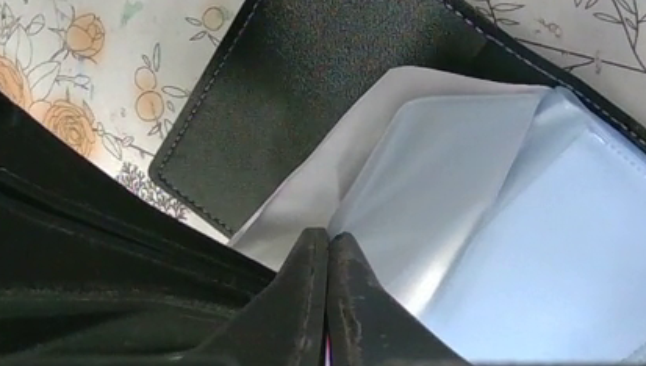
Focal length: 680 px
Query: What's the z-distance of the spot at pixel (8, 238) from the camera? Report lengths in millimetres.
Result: 110 millimetres, roughly.
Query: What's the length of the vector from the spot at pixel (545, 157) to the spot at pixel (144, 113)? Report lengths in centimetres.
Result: I'd say 14.4 centimetres.
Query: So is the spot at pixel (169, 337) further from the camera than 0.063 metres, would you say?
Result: yes
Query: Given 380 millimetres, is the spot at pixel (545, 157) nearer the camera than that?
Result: yes
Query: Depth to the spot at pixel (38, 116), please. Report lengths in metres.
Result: I'd estimate 0.273 metres.
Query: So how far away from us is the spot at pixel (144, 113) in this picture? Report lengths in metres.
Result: The depth is 0.252 metres.
